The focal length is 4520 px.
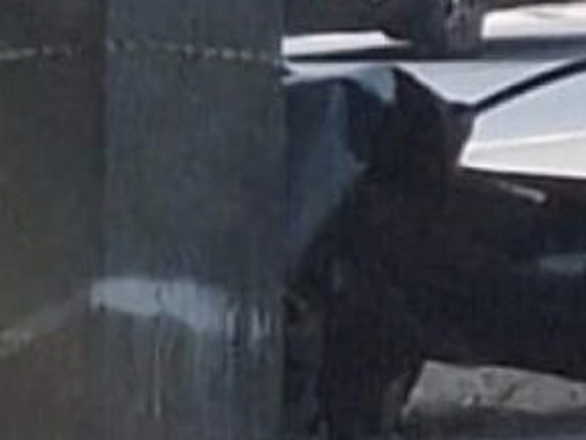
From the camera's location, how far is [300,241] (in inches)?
565

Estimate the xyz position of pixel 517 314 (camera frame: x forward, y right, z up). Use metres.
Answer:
(14.44, 0.72, -0.30)

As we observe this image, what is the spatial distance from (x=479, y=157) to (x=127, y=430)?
8625 millimetres

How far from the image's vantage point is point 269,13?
1418 centimetres

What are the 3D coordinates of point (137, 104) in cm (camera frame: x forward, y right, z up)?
(1386, -48, 35)

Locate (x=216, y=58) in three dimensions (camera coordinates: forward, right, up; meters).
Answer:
(14.03, -0.24, 0.50)

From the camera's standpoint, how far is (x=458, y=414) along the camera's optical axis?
1516 cm

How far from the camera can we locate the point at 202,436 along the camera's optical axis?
14.0m

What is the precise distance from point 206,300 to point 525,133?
32.7 ft

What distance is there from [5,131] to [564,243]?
1.91 meters

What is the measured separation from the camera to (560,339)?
14.6 meters

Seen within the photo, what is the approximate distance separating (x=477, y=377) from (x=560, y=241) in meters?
1.53

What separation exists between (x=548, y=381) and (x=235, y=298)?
212cm

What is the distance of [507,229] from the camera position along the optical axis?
14.4 m

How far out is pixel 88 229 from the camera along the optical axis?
45.2 feet

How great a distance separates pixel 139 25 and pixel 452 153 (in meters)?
1.13

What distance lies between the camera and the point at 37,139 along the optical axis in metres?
13.8

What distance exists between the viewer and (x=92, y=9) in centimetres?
1379
